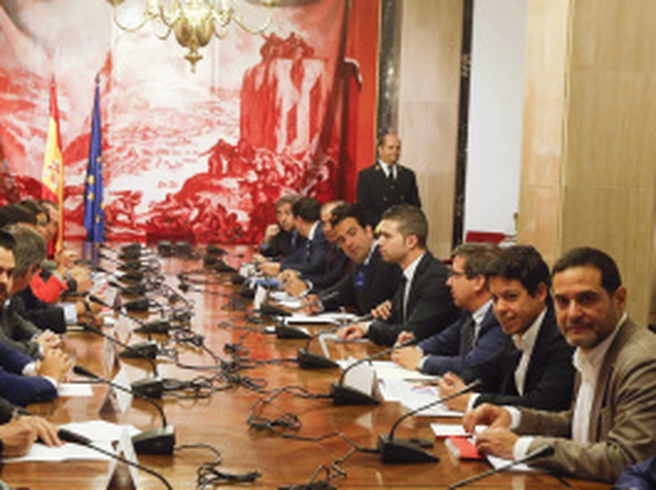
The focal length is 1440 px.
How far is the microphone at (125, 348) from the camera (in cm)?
496.1
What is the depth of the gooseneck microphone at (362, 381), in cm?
412.1
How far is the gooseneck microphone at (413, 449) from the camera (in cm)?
335.5
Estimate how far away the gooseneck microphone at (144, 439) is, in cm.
339.6
